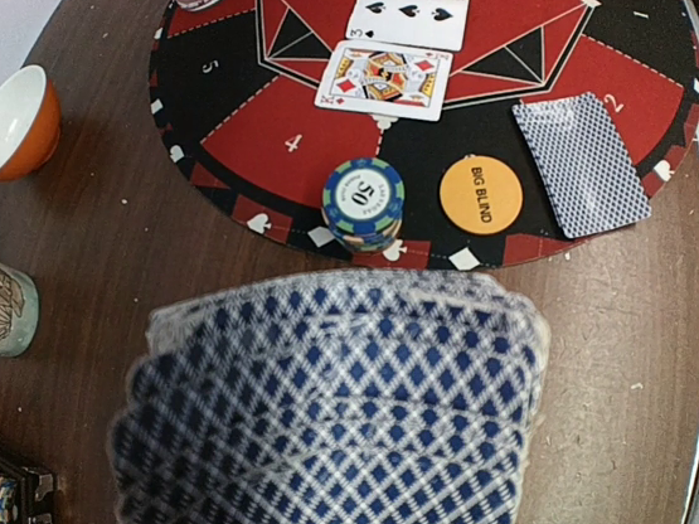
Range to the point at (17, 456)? 25.0 centimeters
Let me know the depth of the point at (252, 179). 26.7 centimeters
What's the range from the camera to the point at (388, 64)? 26.8 centimeters
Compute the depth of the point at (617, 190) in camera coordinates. 21.2 centimeters
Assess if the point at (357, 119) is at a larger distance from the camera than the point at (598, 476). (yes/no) Yes
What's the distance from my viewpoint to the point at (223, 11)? 31.9 centimeters
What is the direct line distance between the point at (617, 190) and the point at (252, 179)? 22.7 centimeters
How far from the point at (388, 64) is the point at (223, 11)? 17.0 centimeters
